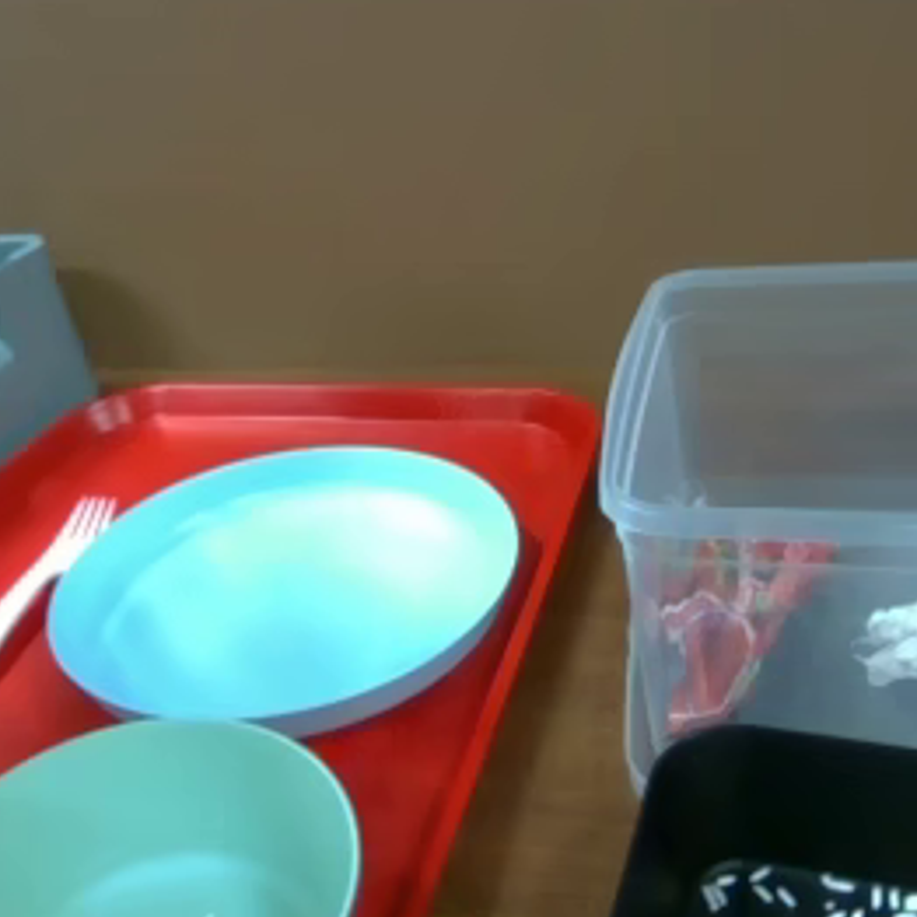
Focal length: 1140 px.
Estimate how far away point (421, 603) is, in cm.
43.5
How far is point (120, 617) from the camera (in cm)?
45.5
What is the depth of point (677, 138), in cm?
55.9
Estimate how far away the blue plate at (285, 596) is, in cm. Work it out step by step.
Actual size ≈ 17.8 cm
Edge pixels: (57, 591), (502, 591)
Size in pixels = 502 - 57 = 445 px
Depth = focal length * actual size / size in pixels = 1140 * 17.8 / 445 = 45.6 cm
